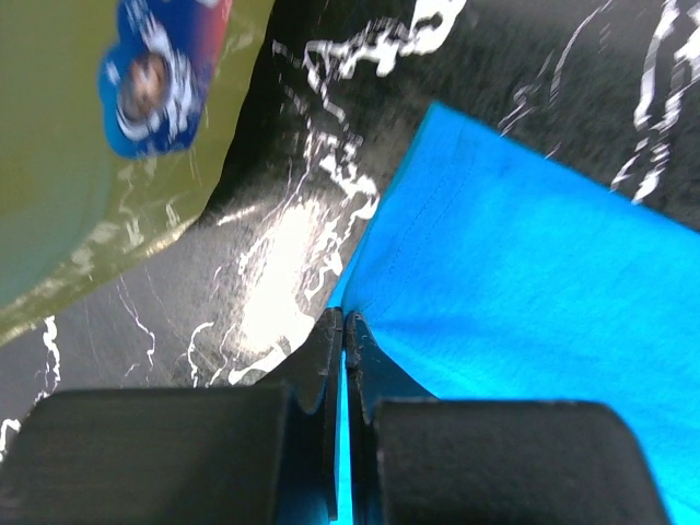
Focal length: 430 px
Q1. How far off is the point at (287,153) from whoever took this picture?
A1. About 17.8 centimeters.

Q2. How far off is the point at (138,45) from whoever took this picture?
A2. About 7.6 centimeters.

Q3. How far off is the point at (207,325) from whoever took this picture?
A3. About 20.7 centimeters.

Q4. How far off is the point at (322,405) from whoever took this picture?
A4. About 6.9 centimeters.

Q5. How far off is the point at (311,267) from whoever took this picture?
A5. About 19.1 centimeters.

Q6. How far off is the point at (162,193) from whoever took this picture?
A6. About 11.6 centimeters.

